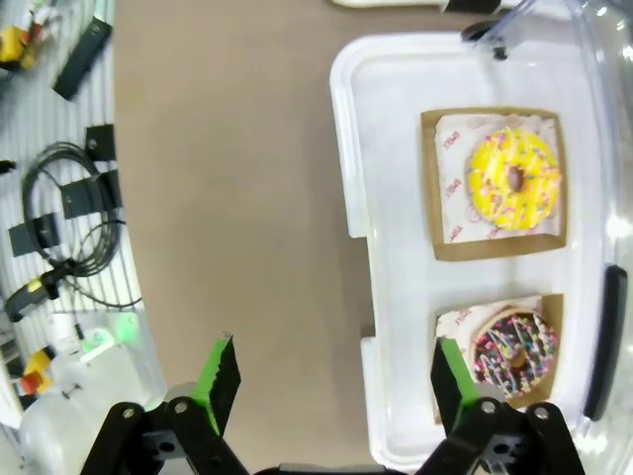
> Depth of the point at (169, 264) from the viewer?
Looks like 364 millimeters.
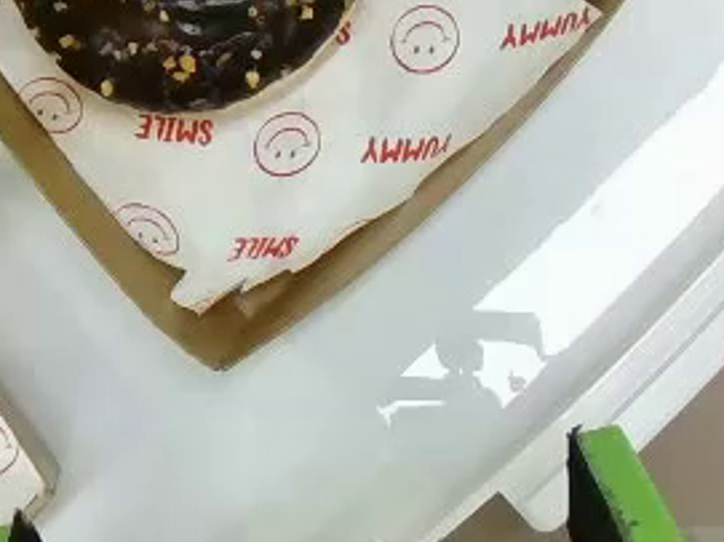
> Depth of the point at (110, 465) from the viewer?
Looks like 244 millimeters.
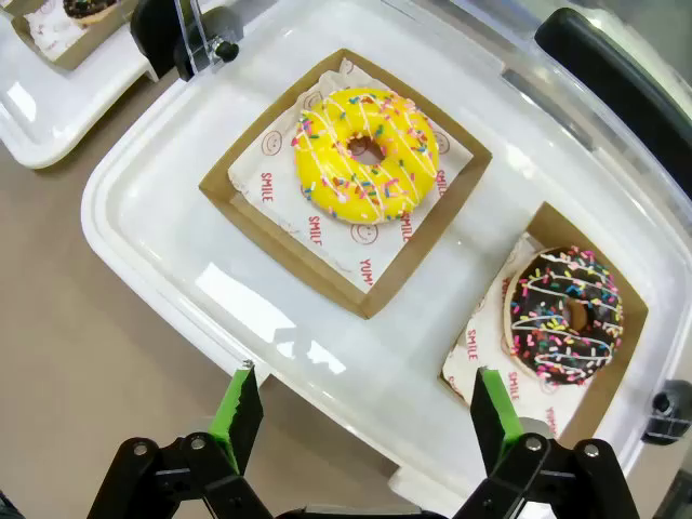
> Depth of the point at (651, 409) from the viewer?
Looks like 232 millimeters.
